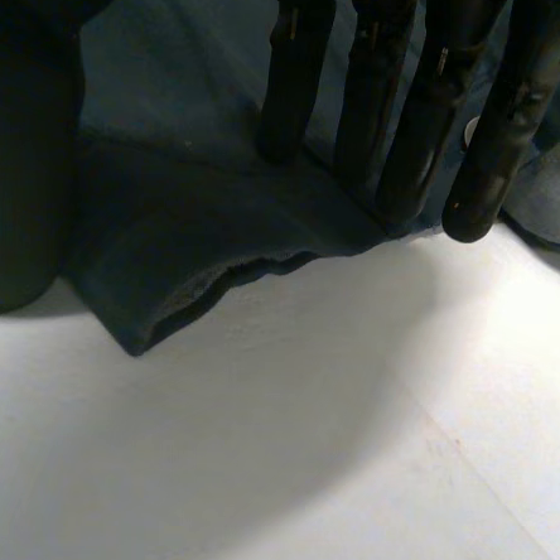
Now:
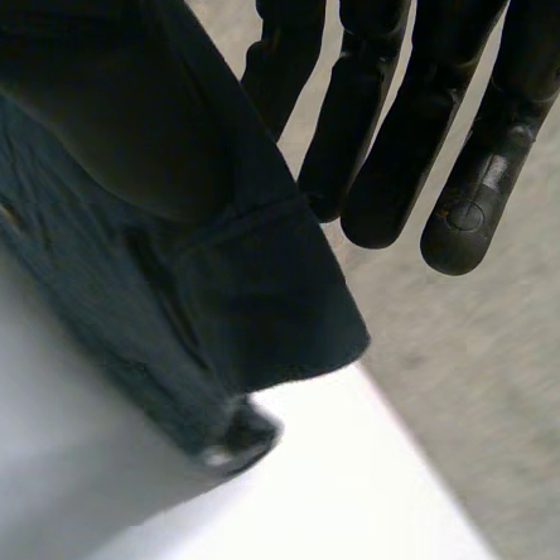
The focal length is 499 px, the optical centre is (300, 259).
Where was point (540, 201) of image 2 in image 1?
out of view
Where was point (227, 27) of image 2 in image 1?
out of view
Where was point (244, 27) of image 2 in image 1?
out of view
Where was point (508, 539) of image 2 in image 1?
out of view
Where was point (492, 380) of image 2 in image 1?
out of view
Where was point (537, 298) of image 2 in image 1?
out of view
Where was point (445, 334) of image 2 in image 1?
out of view
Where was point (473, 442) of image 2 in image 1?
out of view
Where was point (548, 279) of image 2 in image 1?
out of view
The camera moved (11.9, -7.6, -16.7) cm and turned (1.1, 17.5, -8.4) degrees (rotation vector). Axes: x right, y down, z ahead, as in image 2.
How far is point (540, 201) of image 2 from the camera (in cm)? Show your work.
Same point in image 1: out of view, so can't triangulate
Depth by eye ~ 64.9 cm
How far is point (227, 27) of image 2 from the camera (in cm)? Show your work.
Same point in image 1: out of view, so can't triangulate
Depth by eye ~ 88.2 cm
